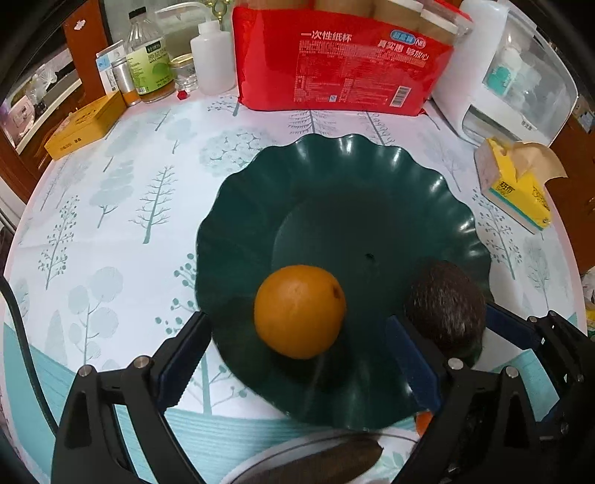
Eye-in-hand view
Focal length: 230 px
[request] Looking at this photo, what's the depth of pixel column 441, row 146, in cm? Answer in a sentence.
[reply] Along the camera's viewing axis, pixel column 441, row 146 is 25.8 cm out.
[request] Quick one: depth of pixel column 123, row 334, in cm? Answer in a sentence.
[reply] The picture puts pixel column 123, row 334 at a depth of 13.7 cm.
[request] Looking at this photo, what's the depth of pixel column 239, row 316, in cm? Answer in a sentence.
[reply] The camera is separated from pixel column 239, row 316 by 13.7 cm.
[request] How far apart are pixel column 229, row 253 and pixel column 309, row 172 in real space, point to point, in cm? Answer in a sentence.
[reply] Between pixel column 229, row 253 and pixel column 309, row 172, the distance is 10.1 cm.
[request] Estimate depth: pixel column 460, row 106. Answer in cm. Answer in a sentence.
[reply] In camera coordinates, pixel column 460, row 106 has a depth of 23.3 cm.
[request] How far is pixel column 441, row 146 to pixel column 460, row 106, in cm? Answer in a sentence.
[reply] A straight line from pixel column 441, row 146 to pixel column 460, row 106 would be 8.9 cm long.
